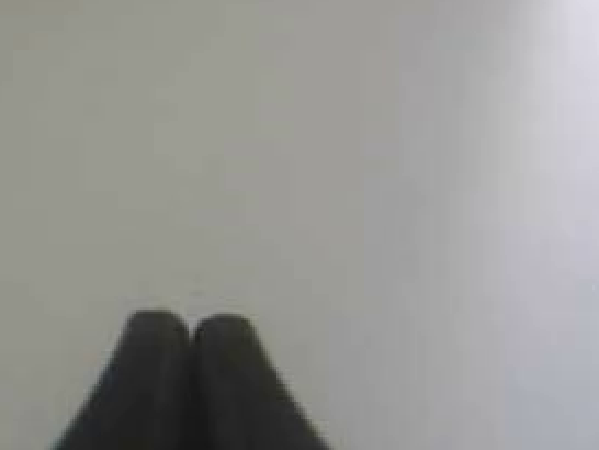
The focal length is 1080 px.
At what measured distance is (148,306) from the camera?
359mm

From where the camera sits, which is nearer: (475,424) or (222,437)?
(222,437)

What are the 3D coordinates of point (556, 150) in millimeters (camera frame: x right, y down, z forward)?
(103, -31, 453)

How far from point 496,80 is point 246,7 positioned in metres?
0.12

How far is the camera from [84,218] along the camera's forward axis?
389mm

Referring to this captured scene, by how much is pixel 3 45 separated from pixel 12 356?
0.610 ft

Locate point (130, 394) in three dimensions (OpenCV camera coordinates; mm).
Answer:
(-15, 15, 97)

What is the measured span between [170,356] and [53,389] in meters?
0.23

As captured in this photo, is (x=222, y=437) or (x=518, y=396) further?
(x=518, y=396)

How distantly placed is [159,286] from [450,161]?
0.14 meters

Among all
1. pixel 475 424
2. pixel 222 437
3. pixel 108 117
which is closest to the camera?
pixel 222 437

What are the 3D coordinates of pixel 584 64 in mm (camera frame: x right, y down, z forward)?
(130, -74, 508)

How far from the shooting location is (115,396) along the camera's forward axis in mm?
97

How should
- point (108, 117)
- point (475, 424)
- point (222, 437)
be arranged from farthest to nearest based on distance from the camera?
1. point (108, 117)
2. point (475, 424)
3. point (222, 437)

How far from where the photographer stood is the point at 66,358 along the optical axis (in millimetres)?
337

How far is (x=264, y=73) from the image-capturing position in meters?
0.47

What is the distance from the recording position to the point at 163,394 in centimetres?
9.8

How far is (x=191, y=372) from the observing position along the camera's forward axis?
0.10m

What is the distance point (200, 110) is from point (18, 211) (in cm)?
9.7

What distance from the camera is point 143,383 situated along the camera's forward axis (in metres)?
0.10

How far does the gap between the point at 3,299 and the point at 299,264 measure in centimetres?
10.2

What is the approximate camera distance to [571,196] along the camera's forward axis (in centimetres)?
43.1

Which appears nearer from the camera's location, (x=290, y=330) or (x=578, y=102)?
(x=290, y=330)
